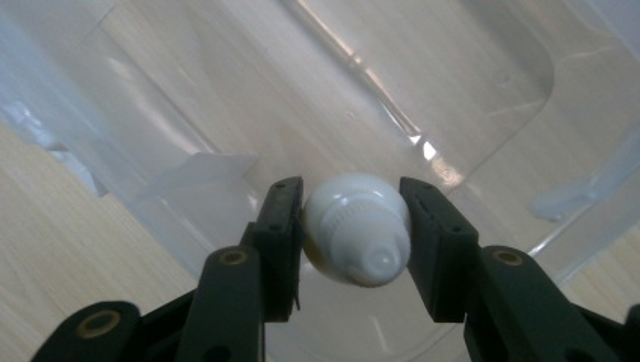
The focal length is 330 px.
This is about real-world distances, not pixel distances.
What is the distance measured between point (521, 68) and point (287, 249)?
0.185m

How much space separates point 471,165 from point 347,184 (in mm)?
132

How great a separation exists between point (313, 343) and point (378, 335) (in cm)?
4.1

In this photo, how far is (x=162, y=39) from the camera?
7.44 inches

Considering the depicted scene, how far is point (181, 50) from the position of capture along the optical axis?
18.9 cm

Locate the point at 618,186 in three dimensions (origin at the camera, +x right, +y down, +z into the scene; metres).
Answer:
(0.178, 0.003, 0.193)

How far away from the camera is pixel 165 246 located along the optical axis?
0.657 feet

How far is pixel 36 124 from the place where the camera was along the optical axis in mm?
99

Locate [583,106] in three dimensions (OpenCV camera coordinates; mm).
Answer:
(154, -44, 189)

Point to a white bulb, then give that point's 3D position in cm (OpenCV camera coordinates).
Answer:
[358, 227], at (0.9, 1.0, 7.5)

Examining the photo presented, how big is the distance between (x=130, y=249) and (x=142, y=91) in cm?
9.6

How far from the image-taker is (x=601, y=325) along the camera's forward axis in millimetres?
61

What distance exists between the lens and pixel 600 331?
61 millimetres

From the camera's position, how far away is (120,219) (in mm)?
199

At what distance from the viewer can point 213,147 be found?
0.636 feet
